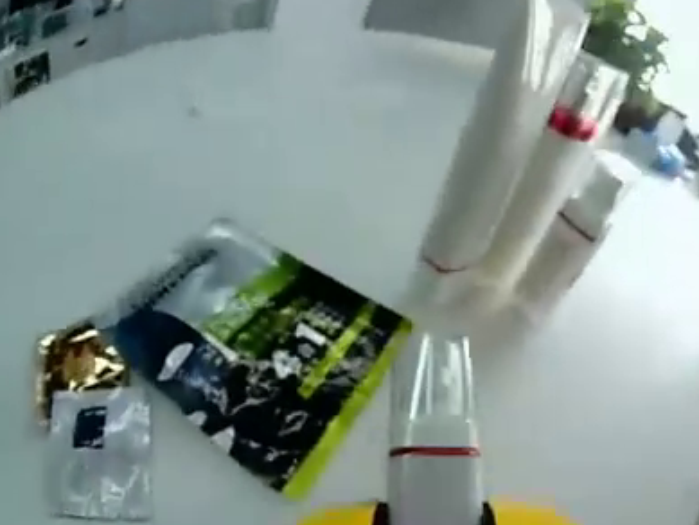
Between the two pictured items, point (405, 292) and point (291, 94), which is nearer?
point (405, 292)

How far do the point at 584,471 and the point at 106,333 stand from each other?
28.3cm

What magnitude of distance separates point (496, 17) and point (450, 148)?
2579 mm

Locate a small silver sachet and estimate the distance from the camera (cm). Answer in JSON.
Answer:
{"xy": [105, 452], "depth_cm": 14.0}

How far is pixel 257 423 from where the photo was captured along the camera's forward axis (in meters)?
0.163

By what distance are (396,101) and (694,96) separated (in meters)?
2.085

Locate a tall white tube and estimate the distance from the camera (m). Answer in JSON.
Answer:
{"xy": [500, 133], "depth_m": 0.149}

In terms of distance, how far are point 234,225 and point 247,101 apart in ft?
0.840

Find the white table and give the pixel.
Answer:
[79, 169]

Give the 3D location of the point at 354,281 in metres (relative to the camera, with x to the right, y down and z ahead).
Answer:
(0.003, 0.012, 0.237)

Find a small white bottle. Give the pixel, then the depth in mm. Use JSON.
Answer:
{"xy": [586, 231], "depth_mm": 172}

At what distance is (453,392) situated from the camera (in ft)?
0.354

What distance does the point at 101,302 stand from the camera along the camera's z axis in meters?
0.203

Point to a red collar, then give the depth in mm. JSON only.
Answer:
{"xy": [570, 124], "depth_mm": 170}

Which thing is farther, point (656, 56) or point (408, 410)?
point (656, 56)

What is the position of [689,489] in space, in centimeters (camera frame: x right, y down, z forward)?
(22.3, 14.2, 14.2)

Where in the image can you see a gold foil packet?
(79, 362)

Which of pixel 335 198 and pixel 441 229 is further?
pixel 335 198

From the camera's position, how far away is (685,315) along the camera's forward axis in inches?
10.80

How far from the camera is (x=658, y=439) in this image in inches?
6.75

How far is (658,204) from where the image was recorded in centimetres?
47.8

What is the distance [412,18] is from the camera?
260.6cm

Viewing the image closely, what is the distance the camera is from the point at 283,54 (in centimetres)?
63.4
